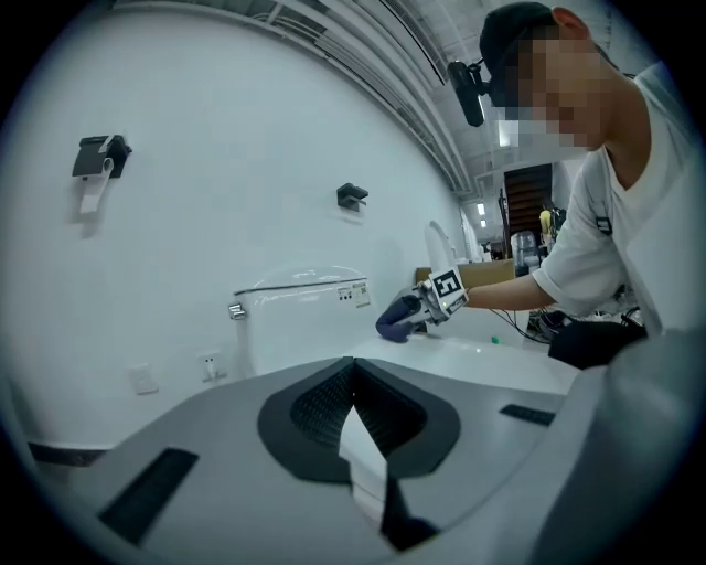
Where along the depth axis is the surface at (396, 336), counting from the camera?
0.367m or so.

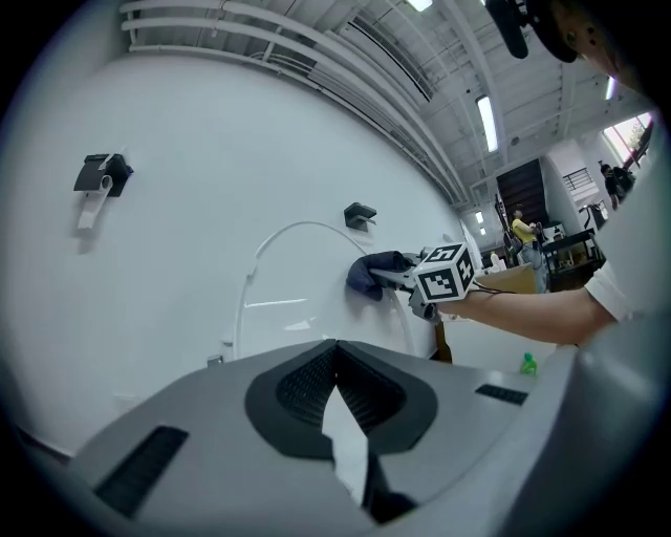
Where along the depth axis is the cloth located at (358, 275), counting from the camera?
0.324m or so.

